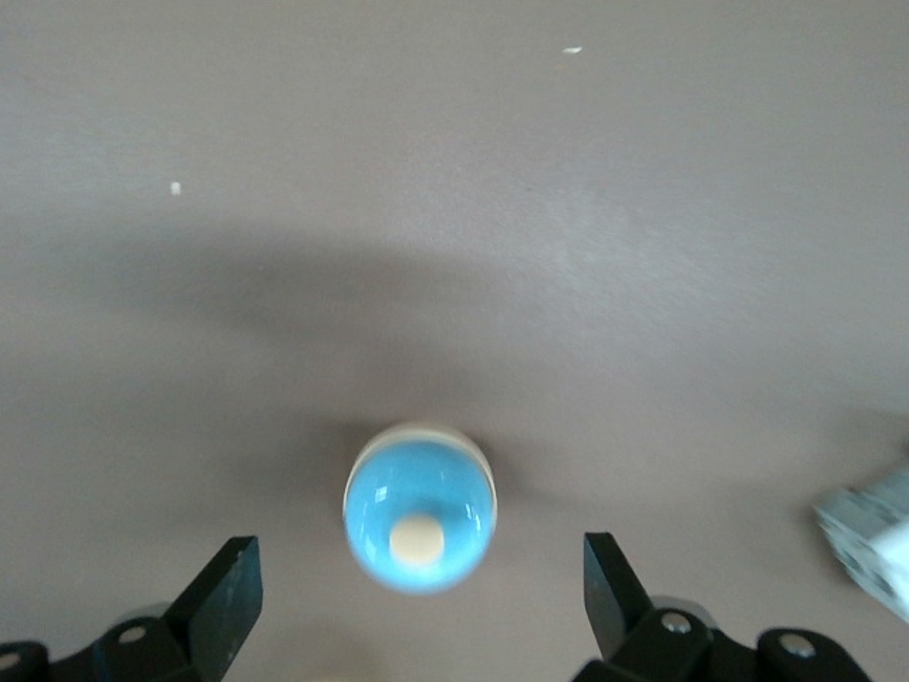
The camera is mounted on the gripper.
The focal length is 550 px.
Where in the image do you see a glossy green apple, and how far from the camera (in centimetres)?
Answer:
I don't see a glossy green apple.
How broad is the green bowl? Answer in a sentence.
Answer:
I'd need a view that shows the green bowl, and this one doesn't.
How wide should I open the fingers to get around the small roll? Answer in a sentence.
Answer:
I can't answer that: there isn't a small roll in the photo.
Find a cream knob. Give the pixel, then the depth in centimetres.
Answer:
x=416, y=540, 18.8 cm
